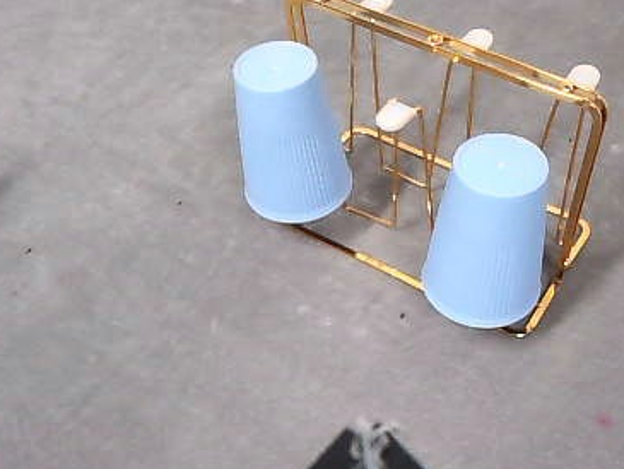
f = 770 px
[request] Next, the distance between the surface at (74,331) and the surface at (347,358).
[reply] 20.0 cm
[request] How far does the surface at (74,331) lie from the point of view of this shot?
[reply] 57.2 cm
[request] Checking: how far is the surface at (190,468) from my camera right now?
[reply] 49.7 cm
